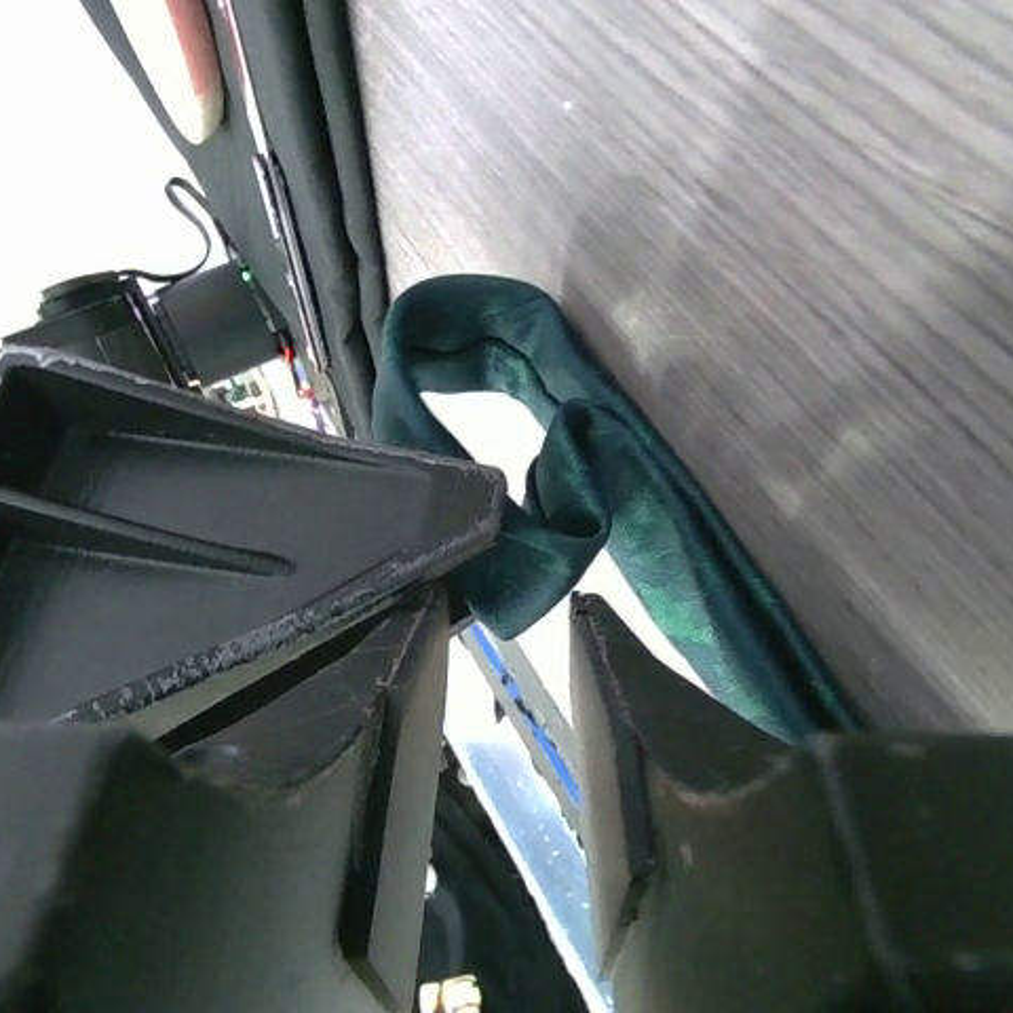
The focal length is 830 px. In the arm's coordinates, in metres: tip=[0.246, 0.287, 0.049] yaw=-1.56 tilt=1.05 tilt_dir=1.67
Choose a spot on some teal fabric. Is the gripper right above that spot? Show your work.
Teal fabric: at (608, 486)
Where the gripper would land: (628, 543)
Offset right in the picture ≈ -0.009 m
Offset up in the picture ≈ 0.007 m
Picture right, in the arm's axes = (cos(yaw), sin(yaw)) = (cos(-1.56), sin(-1.56)) = (0.011, -1.000)
Picture up, in the arm's axes = (-sin(yaw), cos(yaw)) = (1.000, 0.011)
Move = offset right · picture right + offset up · picture up = -0.009 · (0.011, -1.000) + 0.007 · (1.000, 0.011) = (0.007, 0.009) m
New position = tip + move = (0.246, 0.287) + (0.007, 0.009) = (0.253, 0.296) m
Length of the move = √(0.007² + 0.009²) = 0.011 m
Lined up (within 0.02 m)? 0.011 < 0.02, so yes
